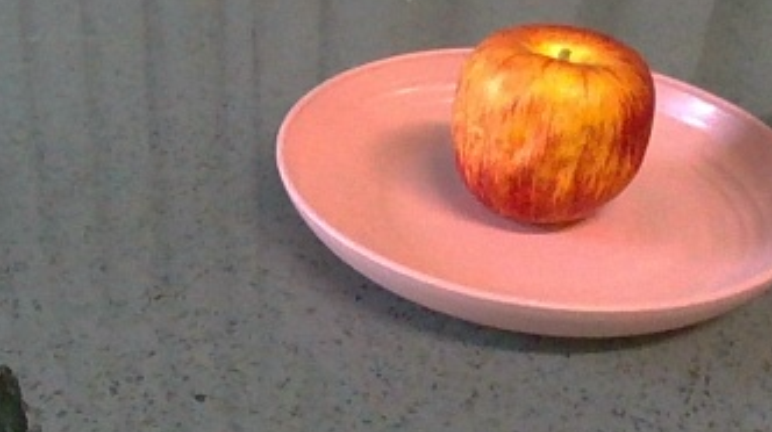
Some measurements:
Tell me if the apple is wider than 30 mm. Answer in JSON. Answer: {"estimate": true}
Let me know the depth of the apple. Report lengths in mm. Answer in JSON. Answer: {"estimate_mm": 301}
